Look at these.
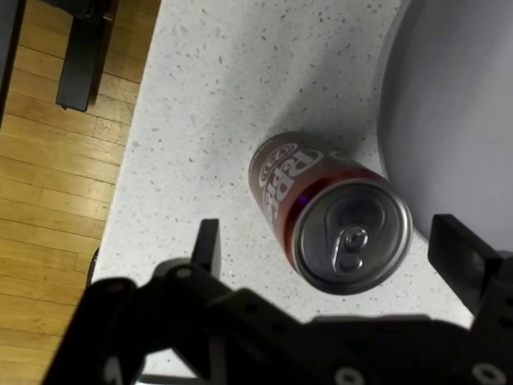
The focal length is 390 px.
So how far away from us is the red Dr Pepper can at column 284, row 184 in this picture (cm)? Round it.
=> 18 centimeters.
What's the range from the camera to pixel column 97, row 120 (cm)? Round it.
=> 105 centimeters.
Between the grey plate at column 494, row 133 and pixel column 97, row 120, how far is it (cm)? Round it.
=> 99 centimeters.
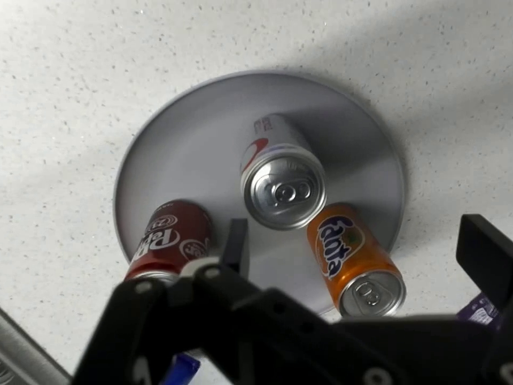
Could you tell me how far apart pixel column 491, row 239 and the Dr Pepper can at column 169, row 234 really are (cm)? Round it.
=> 23 centimeters.
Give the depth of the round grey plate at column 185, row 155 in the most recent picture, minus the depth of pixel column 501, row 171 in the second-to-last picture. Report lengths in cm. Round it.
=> 5 centimeters.
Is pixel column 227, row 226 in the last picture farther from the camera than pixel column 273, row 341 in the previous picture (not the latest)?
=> Yes.
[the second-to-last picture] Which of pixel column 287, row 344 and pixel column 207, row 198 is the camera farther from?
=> Pixel column 207, row 198.
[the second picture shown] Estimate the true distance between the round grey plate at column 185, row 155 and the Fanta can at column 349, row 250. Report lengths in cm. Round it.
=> 16 centimeters.
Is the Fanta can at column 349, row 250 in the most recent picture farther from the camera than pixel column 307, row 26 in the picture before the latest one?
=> Yes.
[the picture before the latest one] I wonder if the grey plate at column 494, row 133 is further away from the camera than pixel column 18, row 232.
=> No.
